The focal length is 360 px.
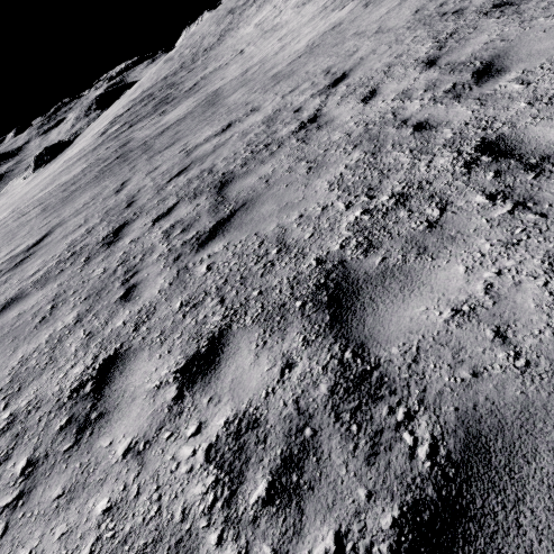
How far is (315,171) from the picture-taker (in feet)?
16.1

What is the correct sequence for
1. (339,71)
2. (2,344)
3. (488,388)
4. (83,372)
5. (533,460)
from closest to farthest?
(533,460) < (488,388) < (83,372) < (2,344) < (339,71)

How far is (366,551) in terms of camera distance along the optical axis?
1350 mm

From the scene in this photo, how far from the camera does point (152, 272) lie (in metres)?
4.47

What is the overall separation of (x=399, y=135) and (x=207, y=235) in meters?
2.74

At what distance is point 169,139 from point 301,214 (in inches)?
407

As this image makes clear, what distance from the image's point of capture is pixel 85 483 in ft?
7.23

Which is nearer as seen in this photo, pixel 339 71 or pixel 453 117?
pixel 453 117

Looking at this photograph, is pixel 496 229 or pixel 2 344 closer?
pixel 496 229

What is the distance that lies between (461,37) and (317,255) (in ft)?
20.0

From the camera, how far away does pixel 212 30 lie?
52430 millimetres

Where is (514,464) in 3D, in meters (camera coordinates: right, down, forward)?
(0.96, 0.77, 1.40)

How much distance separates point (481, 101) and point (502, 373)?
3.91m

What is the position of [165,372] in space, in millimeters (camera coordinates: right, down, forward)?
(-883, 765, 2790)

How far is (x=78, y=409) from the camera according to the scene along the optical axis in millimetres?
2857

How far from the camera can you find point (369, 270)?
2.80 metres

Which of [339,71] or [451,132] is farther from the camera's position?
[339,71]

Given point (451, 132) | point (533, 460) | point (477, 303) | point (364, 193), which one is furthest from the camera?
point (451, 132)

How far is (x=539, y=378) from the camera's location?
164 centimetres

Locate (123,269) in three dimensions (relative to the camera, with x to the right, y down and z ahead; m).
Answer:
(-2.12, -0.09, 4.98)

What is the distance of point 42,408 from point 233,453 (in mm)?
2147

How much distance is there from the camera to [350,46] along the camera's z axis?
36.2 ft

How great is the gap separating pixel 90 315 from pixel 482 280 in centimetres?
403
